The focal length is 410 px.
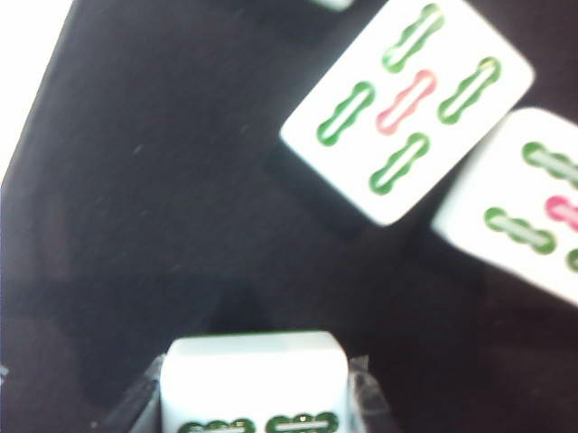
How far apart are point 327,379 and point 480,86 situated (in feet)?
0.24

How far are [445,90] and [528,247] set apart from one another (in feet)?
0.13

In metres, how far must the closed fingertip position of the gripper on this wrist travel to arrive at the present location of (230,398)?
0.007

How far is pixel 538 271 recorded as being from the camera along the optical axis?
91 millimetres

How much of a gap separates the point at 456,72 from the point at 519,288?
6.3 centimetres

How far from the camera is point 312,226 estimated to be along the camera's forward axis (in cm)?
11.7

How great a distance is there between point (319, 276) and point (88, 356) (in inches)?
3.09

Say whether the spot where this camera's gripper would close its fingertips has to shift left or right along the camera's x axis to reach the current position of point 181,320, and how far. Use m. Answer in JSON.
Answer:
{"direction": "left", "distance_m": 0.026}

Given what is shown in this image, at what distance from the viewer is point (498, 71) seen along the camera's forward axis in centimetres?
8.7

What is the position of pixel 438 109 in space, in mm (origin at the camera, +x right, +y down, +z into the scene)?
(30, -23, 88)

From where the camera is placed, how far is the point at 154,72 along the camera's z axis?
4.51 inches

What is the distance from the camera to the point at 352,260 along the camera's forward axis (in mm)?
117

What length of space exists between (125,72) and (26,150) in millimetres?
39

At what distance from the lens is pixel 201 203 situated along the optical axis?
0.12 metres

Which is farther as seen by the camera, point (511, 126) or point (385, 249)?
point (385, 249)

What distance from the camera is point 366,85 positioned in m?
0.09

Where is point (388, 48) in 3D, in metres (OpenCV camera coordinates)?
(0.020, -0.036, 0.088)

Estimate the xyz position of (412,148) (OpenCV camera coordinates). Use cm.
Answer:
(2.5, -1.5, 8.9)

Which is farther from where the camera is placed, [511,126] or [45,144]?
[45,144]

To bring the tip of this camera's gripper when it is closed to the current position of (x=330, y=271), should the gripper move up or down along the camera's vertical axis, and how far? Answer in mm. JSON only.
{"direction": "up", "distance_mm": 22}

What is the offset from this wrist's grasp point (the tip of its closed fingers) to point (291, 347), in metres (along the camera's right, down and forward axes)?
(0.008, -0.006, 0.004)

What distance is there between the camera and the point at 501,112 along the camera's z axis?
88 mm

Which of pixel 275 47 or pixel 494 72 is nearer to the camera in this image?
pixel 494 72

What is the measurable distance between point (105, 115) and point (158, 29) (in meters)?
0.03

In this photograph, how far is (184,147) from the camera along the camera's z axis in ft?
0.38
